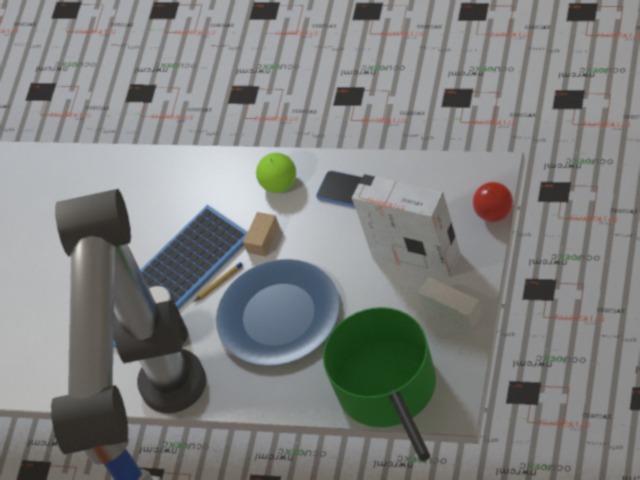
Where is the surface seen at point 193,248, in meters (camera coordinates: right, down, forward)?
(-0.257, 0.017, 4.603)

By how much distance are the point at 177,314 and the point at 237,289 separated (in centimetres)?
15.6

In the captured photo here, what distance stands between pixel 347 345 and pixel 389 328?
87 millimetres

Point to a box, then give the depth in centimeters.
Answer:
[261, 234], 455.9 centimeters

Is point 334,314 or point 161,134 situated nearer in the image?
point 334,314

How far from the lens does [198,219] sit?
4643mm

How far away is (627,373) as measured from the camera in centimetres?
502.1

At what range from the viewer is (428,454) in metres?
4.072

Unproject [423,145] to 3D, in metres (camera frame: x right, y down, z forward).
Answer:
(0.251, -0.229, 5.507)

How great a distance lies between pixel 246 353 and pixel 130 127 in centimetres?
143.8

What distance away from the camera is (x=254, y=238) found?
455.7 cm

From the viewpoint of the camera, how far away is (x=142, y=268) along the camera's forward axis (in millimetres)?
4605

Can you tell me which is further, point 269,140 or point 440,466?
point 269,140

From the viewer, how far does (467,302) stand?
4349mm

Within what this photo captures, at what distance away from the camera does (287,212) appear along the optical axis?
182.16 inches

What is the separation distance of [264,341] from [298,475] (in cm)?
68.3

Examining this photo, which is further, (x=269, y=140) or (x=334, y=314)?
(x=269, y=140)

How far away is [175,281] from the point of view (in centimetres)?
456.5

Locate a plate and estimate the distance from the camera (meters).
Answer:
[277,312], 4.484 meters
